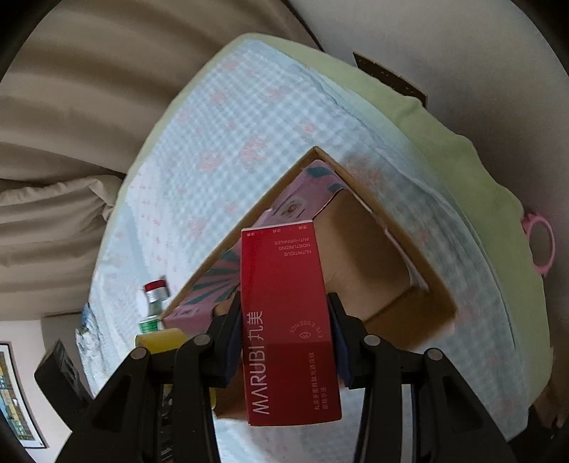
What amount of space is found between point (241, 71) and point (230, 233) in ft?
1.217

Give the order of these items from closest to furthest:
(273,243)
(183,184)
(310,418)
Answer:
(310,418) → (273,243) → (183,184)

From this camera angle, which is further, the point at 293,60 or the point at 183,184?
the point at 183,184

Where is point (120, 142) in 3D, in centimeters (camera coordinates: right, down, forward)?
(-56.0, -33.8, 52.8)

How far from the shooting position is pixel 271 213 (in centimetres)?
20.0

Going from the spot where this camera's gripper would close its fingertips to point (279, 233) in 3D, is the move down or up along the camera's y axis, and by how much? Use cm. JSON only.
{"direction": "up", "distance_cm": 4.1}

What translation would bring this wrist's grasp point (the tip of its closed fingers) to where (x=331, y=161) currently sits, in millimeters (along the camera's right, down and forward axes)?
(35, -99, 30)

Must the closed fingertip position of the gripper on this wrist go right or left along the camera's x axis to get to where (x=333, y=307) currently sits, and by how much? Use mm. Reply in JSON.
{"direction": "right", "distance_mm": 23}

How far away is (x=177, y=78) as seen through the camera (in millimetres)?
489

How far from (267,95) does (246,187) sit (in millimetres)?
167

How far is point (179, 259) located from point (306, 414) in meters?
0.399

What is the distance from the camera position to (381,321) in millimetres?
205

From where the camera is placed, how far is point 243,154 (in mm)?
326

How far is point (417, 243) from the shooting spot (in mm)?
208

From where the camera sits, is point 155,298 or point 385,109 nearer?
point 385,109

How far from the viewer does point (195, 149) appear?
15.31 inches

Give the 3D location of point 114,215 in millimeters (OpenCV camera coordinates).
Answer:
(-614, -93, 607)

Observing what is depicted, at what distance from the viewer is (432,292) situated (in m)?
0.130

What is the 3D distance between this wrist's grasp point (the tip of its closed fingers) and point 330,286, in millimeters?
136

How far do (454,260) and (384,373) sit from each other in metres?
0.199

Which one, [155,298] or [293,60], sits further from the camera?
[155,298]

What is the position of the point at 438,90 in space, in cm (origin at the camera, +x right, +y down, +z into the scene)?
(32.4, -31.7, 28.4)

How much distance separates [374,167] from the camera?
0.230m

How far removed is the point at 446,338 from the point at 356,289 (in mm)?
130

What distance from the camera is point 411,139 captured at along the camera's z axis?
21.5 centimetres

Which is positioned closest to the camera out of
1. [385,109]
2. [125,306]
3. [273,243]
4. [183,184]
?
[273,243]

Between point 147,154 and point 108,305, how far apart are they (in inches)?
24.44
